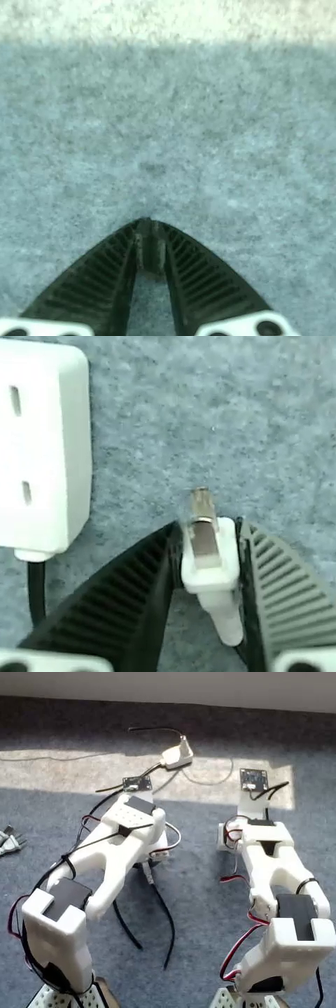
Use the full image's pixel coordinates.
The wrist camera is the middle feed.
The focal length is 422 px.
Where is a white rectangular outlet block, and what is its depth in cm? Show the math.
Location: (8, 443)
Edges: (5, 339), (12, 547)
Apparent size = sqrt((12 - 5)^2 + (547 - 339)^2) = 208 px
Physical size ≈ 5.1 cm
Distance from the camera = focal length * physical size / apparent size = 422 * 5.1 / 208 = 10.3 cm
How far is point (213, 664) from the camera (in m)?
0.150
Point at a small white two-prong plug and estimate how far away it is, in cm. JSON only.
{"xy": [209, 564], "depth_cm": 11.2}
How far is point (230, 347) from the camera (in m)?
0.101
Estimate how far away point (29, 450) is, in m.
0.096
